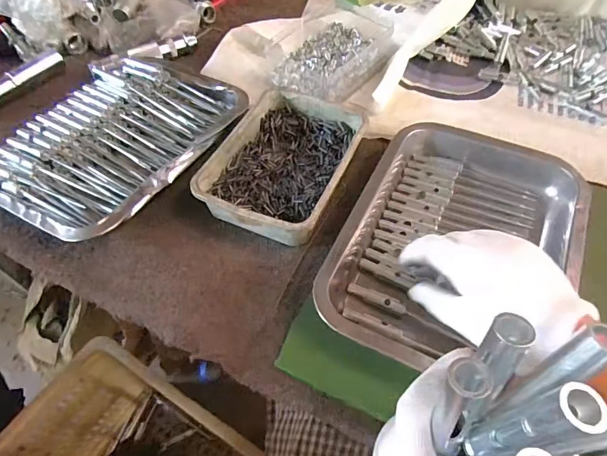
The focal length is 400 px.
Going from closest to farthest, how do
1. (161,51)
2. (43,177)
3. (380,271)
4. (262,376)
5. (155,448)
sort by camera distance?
1. (262,376)
2. (380,271)
3. (43,177)
4. (161,51)
5. (155,448)

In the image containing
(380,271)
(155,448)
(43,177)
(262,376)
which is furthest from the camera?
(155,448)

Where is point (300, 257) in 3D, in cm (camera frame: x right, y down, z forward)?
(-0.3, 2.8, 38.3)

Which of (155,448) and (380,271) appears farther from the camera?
(155,448)

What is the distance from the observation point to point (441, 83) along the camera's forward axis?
0.523 metres

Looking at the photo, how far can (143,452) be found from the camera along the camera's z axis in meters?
0.771

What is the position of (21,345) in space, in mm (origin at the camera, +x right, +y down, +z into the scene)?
(-624, 262, 903)

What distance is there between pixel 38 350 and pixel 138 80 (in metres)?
0.700

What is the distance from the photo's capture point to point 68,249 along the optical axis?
0.387m

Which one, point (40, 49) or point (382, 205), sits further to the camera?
point (40, 49)

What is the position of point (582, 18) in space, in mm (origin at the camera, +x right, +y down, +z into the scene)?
(400, -301, 580)

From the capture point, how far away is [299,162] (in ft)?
1.448

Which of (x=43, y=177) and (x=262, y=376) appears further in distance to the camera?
(x=43, y=177)

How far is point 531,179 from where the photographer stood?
15.94 inches

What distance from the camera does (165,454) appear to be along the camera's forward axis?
77.1 cm

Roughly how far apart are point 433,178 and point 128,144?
32.4cm

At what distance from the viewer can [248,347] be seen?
0.331 metres

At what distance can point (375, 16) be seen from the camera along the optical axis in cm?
56.2

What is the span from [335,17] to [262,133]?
0.224 metres

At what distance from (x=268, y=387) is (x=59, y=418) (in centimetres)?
52.3

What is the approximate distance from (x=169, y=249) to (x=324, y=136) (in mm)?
206

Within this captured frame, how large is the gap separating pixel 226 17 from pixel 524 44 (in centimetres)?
42.8

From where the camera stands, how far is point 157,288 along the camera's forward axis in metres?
0.353
